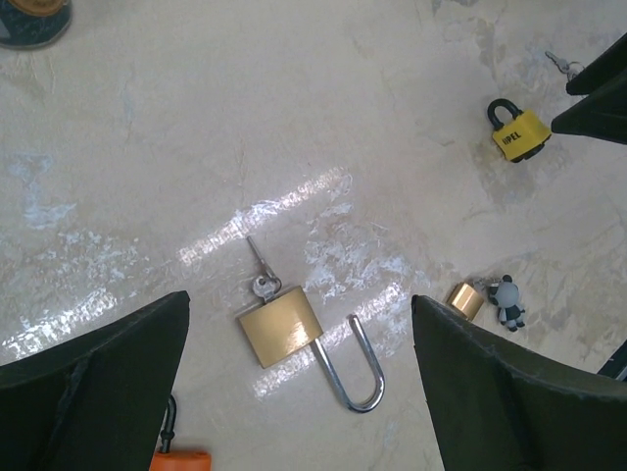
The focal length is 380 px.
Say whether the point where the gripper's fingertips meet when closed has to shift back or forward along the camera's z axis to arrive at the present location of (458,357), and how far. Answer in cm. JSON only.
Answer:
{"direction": "back", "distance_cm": 5.0}

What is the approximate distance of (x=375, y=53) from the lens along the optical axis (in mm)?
381

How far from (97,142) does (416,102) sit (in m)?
0.295

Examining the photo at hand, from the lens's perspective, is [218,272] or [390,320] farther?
[390,320]

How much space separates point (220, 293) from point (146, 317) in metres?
0.195

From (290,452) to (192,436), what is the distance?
79 mm

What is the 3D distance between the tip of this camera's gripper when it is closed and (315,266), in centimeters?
18.5

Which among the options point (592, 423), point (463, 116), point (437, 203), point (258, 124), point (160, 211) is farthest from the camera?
point (463, 116)

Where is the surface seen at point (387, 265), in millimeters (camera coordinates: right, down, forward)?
(63, 25, 356)

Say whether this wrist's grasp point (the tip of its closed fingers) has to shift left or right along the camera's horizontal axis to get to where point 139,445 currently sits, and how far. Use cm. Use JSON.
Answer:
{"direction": "left", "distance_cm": 4.3}

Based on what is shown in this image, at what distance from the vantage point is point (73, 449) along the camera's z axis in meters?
0.078

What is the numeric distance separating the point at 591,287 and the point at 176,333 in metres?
0.480

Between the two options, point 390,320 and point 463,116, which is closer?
point 390,320

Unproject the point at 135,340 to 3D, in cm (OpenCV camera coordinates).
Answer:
(-5.0, 2.8, 10.3)

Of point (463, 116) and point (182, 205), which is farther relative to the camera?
point (463, 116)

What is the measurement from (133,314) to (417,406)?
1.002 ft

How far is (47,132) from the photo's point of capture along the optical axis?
0.277 m

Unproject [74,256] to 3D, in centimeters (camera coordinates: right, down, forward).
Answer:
(-17.7, 1.3, 27.3)

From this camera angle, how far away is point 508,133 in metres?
0.398

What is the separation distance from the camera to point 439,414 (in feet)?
0.372

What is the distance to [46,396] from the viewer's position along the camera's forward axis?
6.9 centimetres

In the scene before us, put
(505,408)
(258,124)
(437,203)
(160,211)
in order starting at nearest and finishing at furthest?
(505,408) < (160,211) < (258,124) < (437,203)

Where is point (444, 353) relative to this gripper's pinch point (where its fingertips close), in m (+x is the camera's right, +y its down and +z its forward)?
(0.044, 0.008, -0.039)

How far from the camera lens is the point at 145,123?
300mm

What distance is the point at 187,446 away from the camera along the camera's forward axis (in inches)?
11.12

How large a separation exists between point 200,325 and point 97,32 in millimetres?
243

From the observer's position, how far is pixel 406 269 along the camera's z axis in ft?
1.188
